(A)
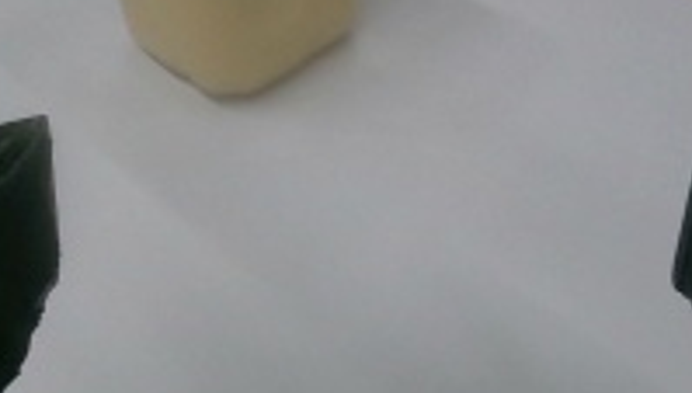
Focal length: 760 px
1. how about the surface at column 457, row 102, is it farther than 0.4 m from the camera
No
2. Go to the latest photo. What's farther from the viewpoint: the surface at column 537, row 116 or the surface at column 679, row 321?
The surface at column 537, row 116
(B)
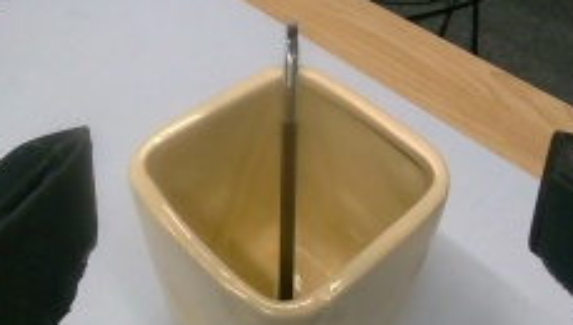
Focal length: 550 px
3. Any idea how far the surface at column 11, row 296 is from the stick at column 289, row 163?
0.140 m
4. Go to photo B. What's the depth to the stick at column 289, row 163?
0.200 m
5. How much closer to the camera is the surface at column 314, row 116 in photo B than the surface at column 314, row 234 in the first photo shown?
0.053 m
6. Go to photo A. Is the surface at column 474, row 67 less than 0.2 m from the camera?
No
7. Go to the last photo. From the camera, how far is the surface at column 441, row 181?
0.172 m
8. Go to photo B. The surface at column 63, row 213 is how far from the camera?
0.079 m
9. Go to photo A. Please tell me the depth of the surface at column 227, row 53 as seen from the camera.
0.285 m
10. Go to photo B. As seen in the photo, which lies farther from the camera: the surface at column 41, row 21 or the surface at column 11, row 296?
The surface at column 41, row 21
